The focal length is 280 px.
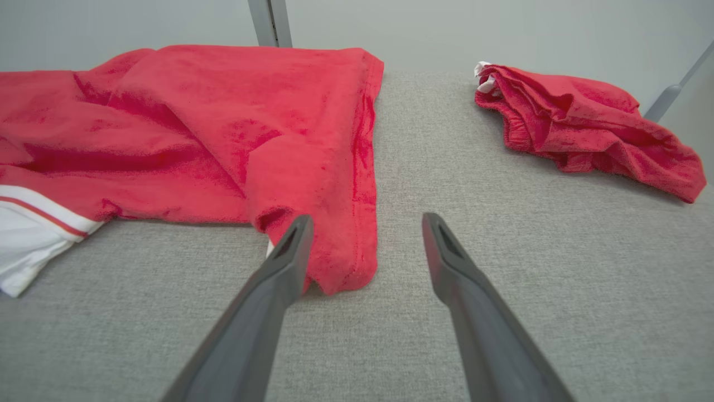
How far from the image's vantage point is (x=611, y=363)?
13.6 cm

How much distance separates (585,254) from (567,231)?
0.018 metres

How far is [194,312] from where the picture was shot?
0.150 meters

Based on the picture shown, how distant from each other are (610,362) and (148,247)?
27.3 cm

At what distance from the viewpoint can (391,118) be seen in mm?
267

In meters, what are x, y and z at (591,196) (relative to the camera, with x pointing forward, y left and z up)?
(0.208, -0.182, 0.003)

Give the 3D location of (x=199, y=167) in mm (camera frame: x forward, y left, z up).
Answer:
(202, 116, 24)

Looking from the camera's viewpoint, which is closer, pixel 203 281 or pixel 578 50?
pixel 203 281

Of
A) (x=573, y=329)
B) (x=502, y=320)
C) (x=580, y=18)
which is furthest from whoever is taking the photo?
(x=580, y=18)

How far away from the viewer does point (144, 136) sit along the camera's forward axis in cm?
20.0

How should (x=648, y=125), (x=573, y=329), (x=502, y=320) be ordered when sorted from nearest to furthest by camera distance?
1. (x=502, y=320)
2. (x=573, y=329)
3. (x=648, y=125)

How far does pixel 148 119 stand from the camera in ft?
0.693

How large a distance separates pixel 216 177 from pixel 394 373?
0.171 m

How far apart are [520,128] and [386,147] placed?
110mm

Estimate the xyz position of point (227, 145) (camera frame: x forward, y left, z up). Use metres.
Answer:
(0.191, 0.090, 0.038)

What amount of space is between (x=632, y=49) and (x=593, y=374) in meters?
0.802

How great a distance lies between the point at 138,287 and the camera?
0.157m

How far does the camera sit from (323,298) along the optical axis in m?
0.155

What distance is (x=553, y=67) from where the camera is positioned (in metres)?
0.626

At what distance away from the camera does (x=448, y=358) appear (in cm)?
13.8

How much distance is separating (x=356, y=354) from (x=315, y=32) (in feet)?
2.097

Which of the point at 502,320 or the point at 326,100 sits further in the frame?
the point at 326,100
